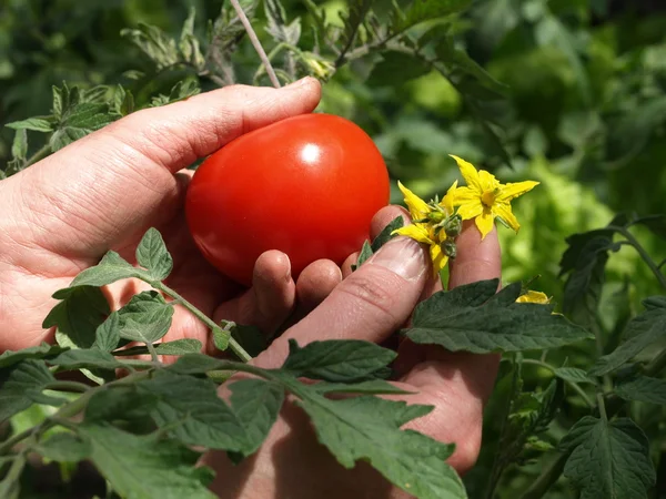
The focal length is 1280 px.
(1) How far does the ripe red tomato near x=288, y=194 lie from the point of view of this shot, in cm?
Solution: 43.3 cm
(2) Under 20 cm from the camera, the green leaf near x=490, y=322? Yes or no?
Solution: No
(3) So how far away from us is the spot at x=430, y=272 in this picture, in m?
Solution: 0.415 m
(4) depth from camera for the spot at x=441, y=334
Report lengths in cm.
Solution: 37.7 cm
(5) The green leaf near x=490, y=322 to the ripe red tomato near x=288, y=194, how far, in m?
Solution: 0.096 m
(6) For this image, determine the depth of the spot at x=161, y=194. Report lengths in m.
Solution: 0.477 m
